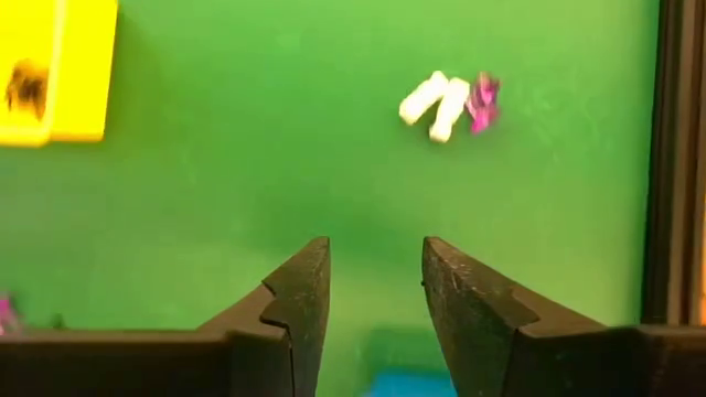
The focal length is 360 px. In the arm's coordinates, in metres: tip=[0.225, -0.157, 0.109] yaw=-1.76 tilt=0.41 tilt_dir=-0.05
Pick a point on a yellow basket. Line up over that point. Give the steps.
Yellow basket: pixel (57, 32)
Spot straight below the gripper: (379, 234)
Error right in the picture ≈ -0.160 m
Error up in the picture ≈ 0.102 m
Picture right, in the arm's axes = (cos(yaw), sin(yaw)) = (cos(-1.76), sin(-1.76)) = (-0.188, -0.982)
Picture up, in the arm's axes = (-sin(yaw), cos(yaw)) = (0.982, -0.188)
Move = error right × picture right + error up × picture up = -0.160 × (-0.188, -0.982) + 0.102 × (0.982, -0.188) = (0.130, 0.138) m
Goal = tip + move = (0.225, -0.157) + (0.130, 0.138) = (0.355, -0.019) m
Distance to move = √(0.130² + 0.138²) = 0.190 m
Lined up already (within 0.02 m)? 0.190 ≥ 0.02, so no
